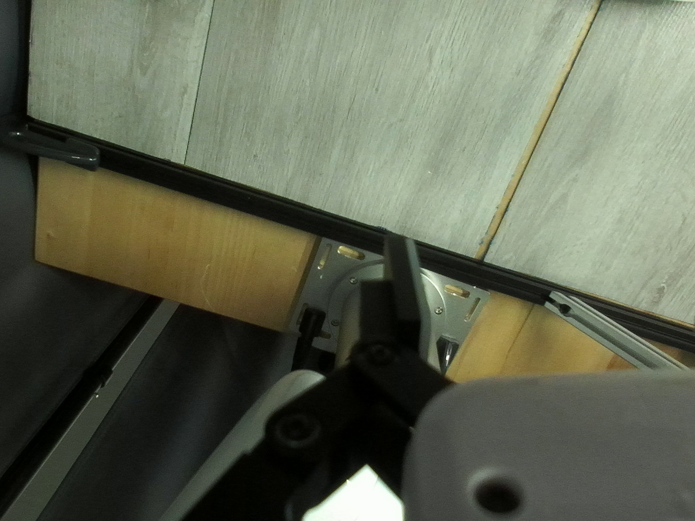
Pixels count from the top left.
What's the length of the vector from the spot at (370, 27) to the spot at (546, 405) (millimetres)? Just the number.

439

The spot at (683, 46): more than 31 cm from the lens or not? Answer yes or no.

Yes.

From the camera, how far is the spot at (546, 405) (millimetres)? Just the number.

75

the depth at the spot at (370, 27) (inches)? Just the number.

17.8

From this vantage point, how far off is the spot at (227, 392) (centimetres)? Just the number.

79.7

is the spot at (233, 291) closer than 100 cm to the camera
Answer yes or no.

Yes.

